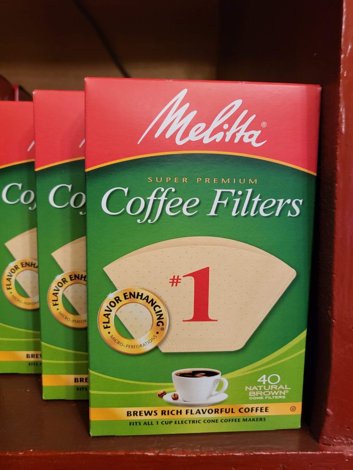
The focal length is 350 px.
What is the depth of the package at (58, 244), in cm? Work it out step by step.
Endpoints: (58, 91), (64, 400)
True size ≈ 14.6 cm
Size in pixels = √((64 − 58)² + (400 − 91)²) = 309 px
Depth = focal length × true size ÷ size in pixels = 350 × 14.6 ÷ 309 = 16.5 cm
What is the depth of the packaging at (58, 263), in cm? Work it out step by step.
Endpoints: (58, 90), (64, 399)
True size ≈ 14.6 cm
Size in pixels = √((64 − 58)² + (399 − 90)²) = 309 px
Depth = focal length × true size ÷ size in pixels = 350 × 14.6 ÷ 309 = 16.5 cm
